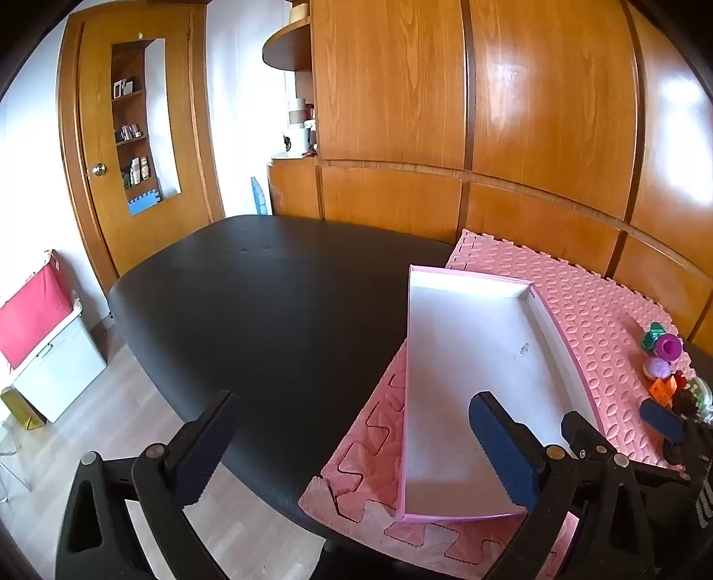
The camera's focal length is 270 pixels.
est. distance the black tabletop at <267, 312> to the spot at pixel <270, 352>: 8.5 cm
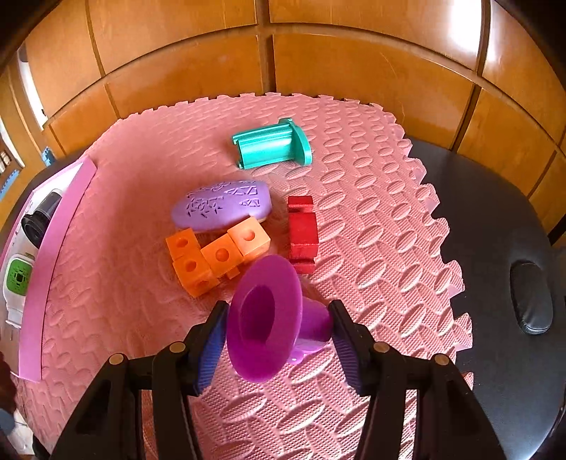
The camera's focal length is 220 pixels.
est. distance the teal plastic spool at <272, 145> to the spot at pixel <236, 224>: 8.8 cm
